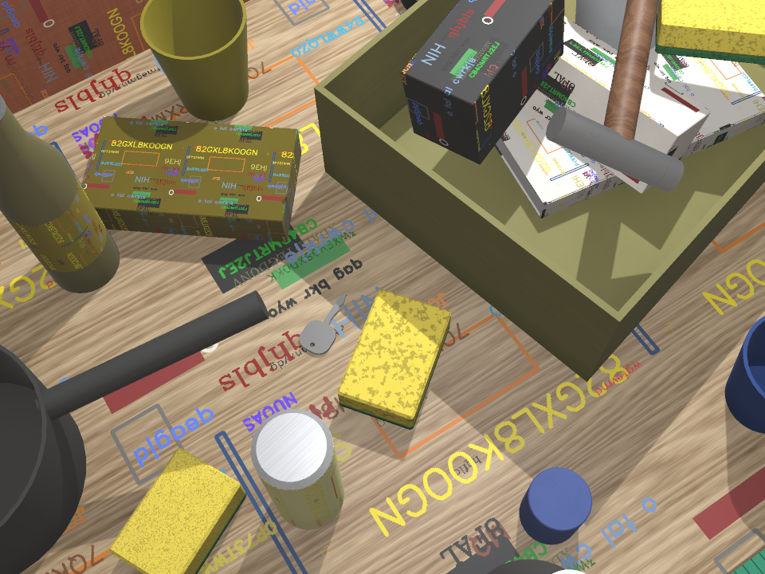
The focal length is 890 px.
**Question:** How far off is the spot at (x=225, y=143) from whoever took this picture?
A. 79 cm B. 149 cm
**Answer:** A.

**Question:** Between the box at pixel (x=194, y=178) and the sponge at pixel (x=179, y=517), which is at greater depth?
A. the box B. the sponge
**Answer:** A.

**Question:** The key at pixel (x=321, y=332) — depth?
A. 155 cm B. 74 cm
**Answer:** B.

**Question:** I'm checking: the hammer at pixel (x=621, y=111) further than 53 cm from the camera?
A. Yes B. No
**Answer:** A.

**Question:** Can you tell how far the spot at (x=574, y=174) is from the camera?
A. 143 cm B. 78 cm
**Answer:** B.

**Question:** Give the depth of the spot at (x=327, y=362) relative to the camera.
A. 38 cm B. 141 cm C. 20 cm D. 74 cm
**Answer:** D.

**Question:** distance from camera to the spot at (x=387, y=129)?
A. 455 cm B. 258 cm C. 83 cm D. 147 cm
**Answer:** C.

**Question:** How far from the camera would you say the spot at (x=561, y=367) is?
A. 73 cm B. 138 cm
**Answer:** A.

